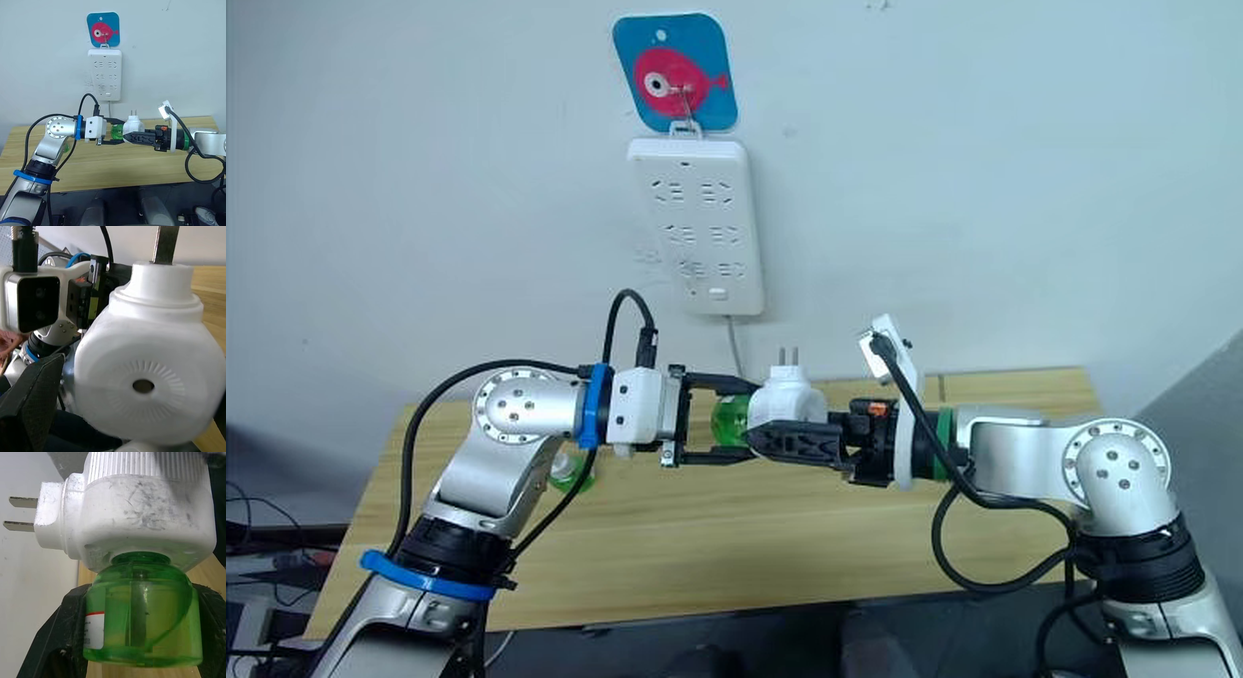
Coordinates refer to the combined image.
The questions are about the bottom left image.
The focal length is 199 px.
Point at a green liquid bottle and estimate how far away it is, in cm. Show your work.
Position in the image: (140, 610)
Edges: (142, 667), (146, 552)
Apparent span = sqrt((146 - 142)^2 + (667 - 552)^2) = 115 px
Physical span: about 3.7 cm
Depth = focal length * physical span / apparent span = 199 * 3.7 / 115 = 6.4 cm
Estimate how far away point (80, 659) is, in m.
0.065
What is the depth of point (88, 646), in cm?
6.6
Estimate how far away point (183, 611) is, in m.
0.063
